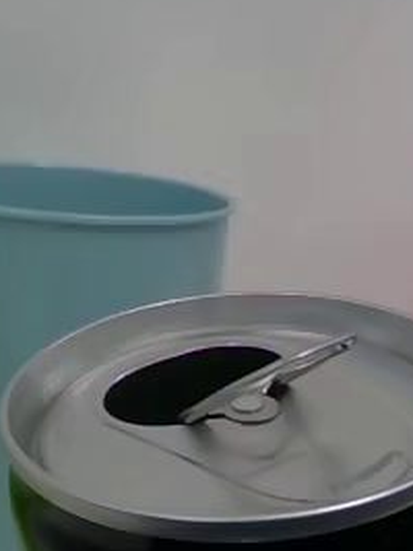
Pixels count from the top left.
### what is distance of the point at (273, 71) to the camera
Somewhere near 22.4 inches.

### Next, the distance between the point at (368, 42) and the point at (219, 159).
The distance is about 6.0 inches.

### Please give distance of the point at (54, 135) from the point at (135, 85).
Somewhere around 2.4 inches.

### Give the depth of the point at (135, 85) relative to the camera.
It's roughly 20.3 inches from the lens.

